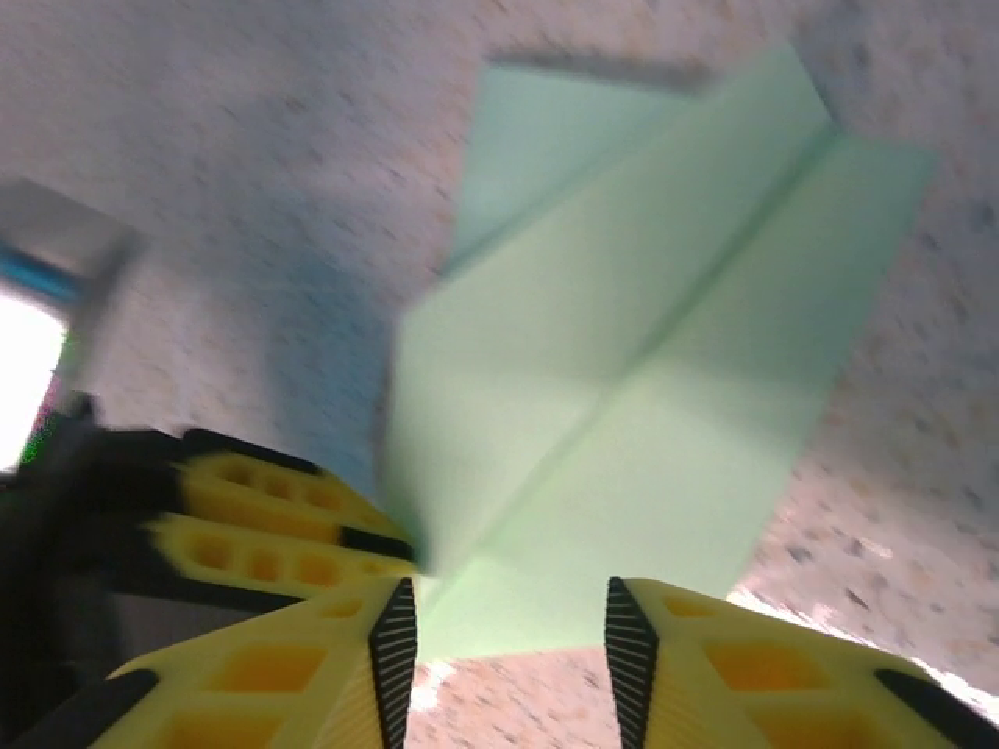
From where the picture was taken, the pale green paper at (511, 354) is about 15.2 cm away.
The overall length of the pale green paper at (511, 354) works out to 14.3 cm.
